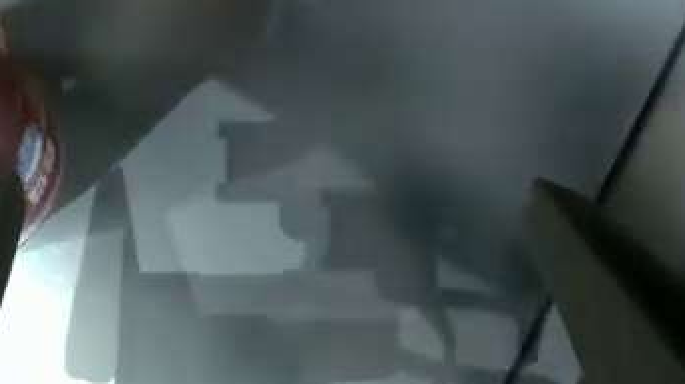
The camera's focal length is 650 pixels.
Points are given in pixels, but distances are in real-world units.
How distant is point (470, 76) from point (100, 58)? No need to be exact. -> 12 cm.
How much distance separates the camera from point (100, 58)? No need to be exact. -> 19 cm.
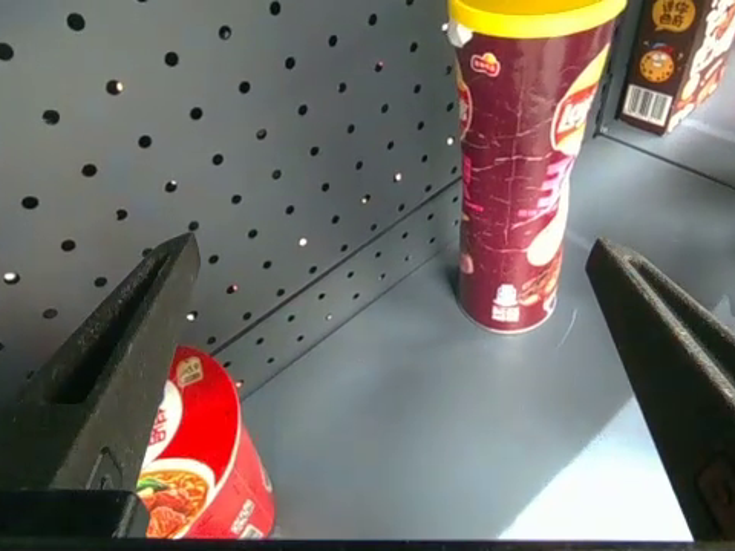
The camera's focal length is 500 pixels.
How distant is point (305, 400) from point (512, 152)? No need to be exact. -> 18 cm.
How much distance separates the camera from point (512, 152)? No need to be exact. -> 22 cm.
